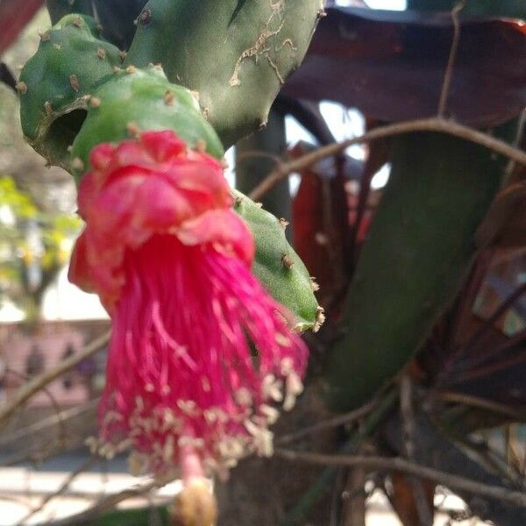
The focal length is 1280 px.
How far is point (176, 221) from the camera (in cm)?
20.6
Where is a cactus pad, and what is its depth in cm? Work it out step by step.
Position in the image: (140, 115)
Edge pixels: (86, 118), (198, 110)
Size in the image = √((198 − 86)² + (118 − 110)²) = 112 px
Actual size ≈ 1.9 cm
Depth = focal length × actual size ÷ size in the image = 1280 × 1.9 ÷ 112 = 21.7 cm
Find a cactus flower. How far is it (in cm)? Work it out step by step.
Position in the image: (180, 310)
Edge pixels: (138, 137), (222, 473)
Size in the image = √((222 − 138)² + (473 − 137)²) = 346 px
Actual size ≈ 5.9 cm
Depth = focal length × actual size ÷ size in the image = 1280 × 5.9 ÷ 346 = 21.8 cm
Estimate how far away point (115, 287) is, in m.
0.214
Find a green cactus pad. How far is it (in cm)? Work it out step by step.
Position in the image: (63, 83)
Edge pixels: (39, 152), (88, 17)
Size in the image = √((88 − 39)² + (152 − 17)²) = 144 px
Actual size ≈ 2.7 cm
Depth = focal length × actual size ÷ size in the image = 1280 × 2.7 ÷ 144 = 24.0 cm
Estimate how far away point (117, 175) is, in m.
0.206
